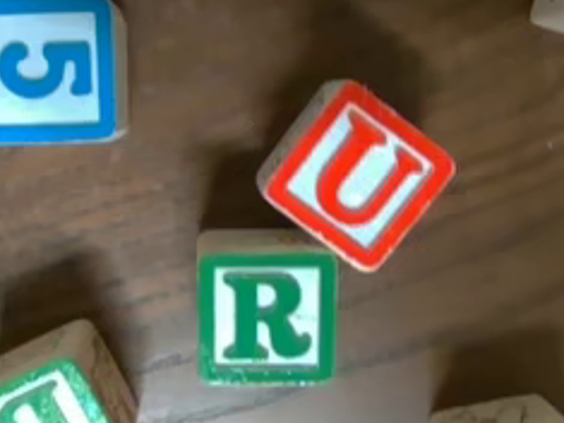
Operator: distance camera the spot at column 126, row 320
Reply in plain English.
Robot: Close to 7.7 in.
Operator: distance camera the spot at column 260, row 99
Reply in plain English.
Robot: Close to 7.6 in.
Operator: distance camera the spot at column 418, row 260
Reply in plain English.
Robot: Close to 8.0 in.
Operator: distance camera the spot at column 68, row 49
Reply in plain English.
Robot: Close to 6.2 in.
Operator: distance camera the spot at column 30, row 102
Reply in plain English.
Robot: Close to 6.2 in.
